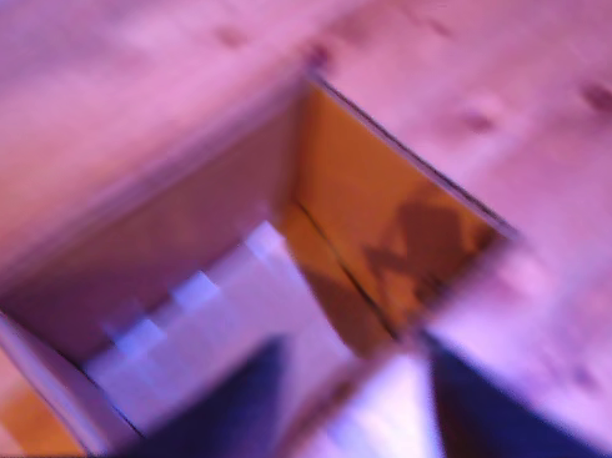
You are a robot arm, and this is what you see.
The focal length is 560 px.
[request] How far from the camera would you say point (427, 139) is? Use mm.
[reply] 415 millimetres
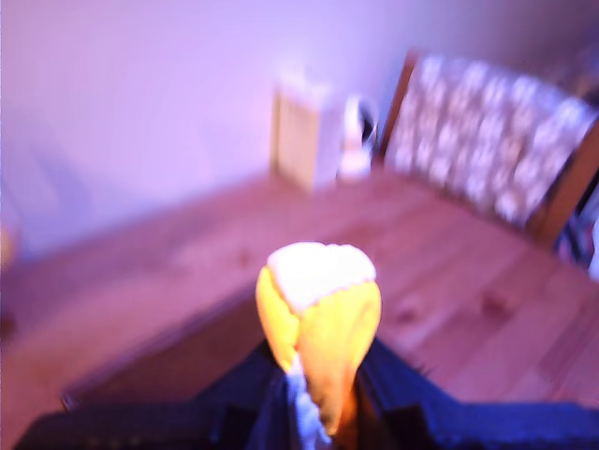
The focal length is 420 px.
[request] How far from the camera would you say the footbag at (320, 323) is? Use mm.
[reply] 89 millimetres
